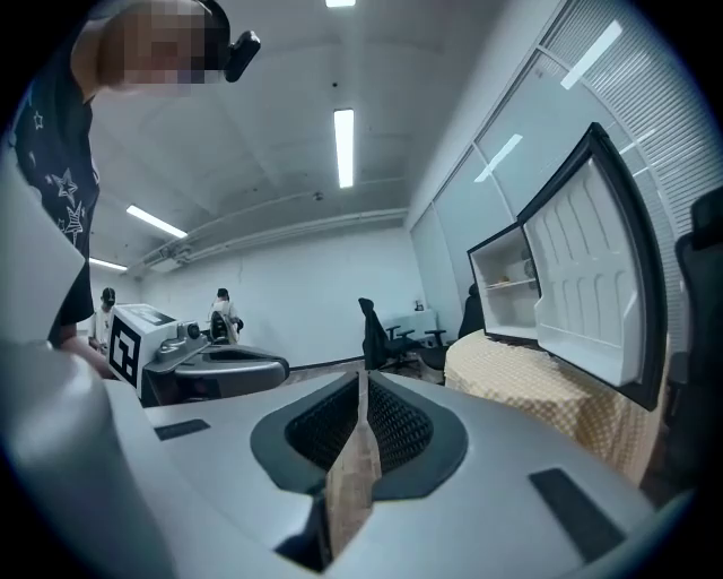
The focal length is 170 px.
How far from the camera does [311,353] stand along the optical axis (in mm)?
3247

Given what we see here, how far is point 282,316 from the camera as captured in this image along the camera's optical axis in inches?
130.62

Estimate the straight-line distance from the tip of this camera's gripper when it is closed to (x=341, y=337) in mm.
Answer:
3328

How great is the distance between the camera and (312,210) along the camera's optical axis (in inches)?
132.32

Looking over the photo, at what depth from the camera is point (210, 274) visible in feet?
11.09

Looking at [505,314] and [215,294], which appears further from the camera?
[215,294]

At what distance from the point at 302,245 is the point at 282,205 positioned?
39.88 inches

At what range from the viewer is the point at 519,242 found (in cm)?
63.2

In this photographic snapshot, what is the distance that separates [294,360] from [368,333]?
2.03 m

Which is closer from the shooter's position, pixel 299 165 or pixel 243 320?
pixel 299 165

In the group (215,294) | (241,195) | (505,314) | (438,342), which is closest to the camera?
(505,314)

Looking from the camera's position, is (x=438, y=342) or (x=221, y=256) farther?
(x=221, y=256)

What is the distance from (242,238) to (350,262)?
2.35 metres

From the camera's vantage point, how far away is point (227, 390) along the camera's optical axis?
114mm

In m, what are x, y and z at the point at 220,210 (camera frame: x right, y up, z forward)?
(-3.287, 1.830, 3.079)

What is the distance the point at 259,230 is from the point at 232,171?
4.402ft

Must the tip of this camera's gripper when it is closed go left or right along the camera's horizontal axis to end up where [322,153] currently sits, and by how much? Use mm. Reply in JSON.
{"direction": "left", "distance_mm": 685}

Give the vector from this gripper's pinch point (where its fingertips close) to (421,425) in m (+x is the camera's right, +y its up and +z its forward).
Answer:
(0.032, -0.005, -0.047)

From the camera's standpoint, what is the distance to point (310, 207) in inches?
132.17

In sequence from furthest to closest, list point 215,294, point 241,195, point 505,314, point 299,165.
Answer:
point 215,294, point 241,195, point 299,165, point 505,314

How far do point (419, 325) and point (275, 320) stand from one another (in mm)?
2846

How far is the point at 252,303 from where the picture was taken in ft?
10.93

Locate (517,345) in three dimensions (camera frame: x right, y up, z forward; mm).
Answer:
(656, -235, 561)

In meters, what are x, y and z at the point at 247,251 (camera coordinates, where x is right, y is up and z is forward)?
(-2.639, 0.881, 3.452)

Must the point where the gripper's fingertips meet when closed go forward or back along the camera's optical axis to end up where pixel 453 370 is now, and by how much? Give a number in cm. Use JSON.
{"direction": "forward", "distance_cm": 46.6}

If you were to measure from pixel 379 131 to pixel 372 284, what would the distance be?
2.73m

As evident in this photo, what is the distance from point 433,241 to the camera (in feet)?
8.52
